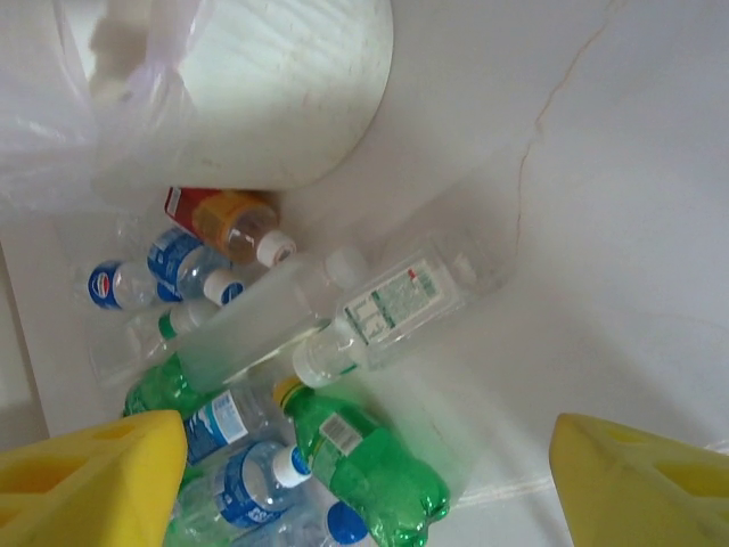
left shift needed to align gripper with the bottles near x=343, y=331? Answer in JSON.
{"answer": true}

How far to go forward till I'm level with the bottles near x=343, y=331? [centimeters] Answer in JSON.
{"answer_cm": 19.2}

